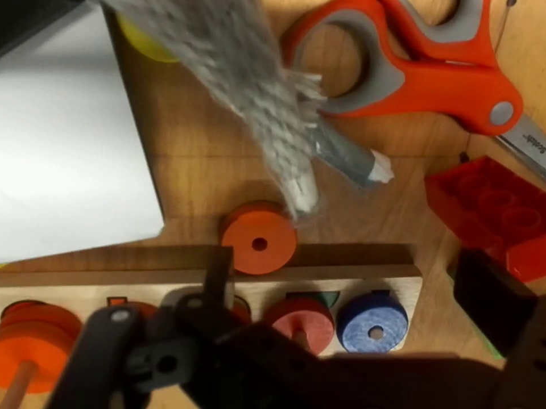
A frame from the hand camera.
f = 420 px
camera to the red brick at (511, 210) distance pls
It's 164 millimeters away.
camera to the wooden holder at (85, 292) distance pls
It's 190 millimeters away.
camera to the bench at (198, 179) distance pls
It's 183 millimeters away.
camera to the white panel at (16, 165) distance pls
It's 146 millimeters away.
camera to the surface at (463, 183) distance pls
It's 189 millimeters away.
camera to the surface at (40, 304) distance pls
It's 188 millimeters away.
